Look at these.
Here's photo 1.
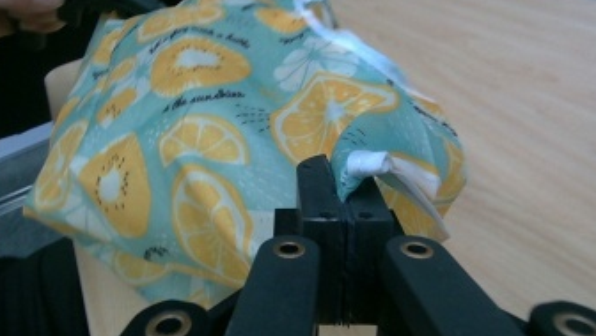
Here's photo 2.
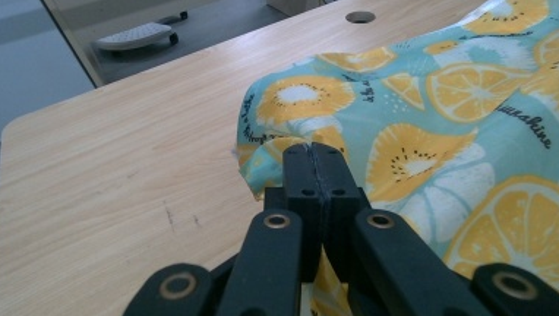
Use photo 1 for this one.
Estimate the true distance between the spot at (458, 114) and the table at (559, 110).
7.8 cm
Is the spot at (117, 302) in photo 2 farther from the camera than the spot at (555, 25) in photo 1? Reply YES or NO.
NO
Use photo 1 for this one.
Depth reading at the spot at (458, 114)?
32.4 cm
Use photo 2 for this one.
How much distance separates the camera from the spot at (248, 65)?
46.2 cm
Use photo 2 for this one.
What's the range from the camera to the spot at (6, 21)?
104.4 cm
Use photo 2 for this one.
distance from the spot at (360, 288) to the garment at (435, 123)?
7.5 cm
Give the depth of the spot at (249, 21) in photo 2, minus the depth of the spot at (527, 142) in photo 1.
165.1 cm
